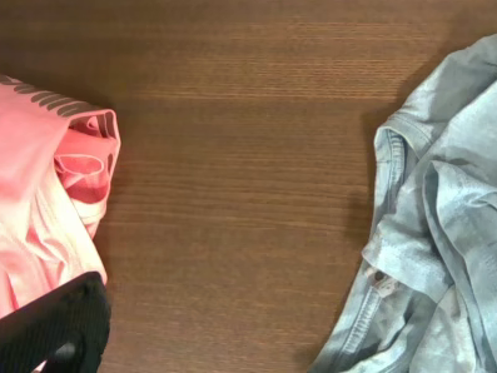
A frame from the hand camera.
> What's the approach-axis offset to the salmon-pink cloth garment at pixel <13, 147> from the fingertips (centimeters)?
18.7cm.
> Determine the left-right offset of the salmon-pink cloth garment at pixel <13, 147> from the fingertips. I need it in centimeters.
Left 21.0cm.
